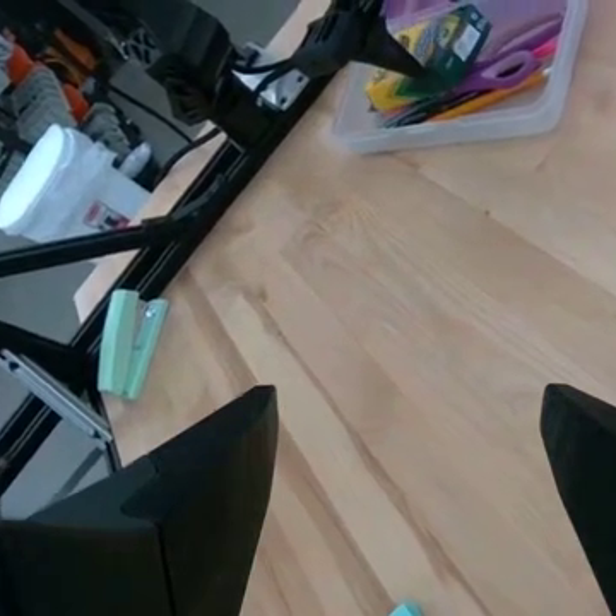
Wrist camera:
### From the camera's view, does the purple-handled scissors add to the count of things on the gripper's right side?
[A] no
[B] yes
B

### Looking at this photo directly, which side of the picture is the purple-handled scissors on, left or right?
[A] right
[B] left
A

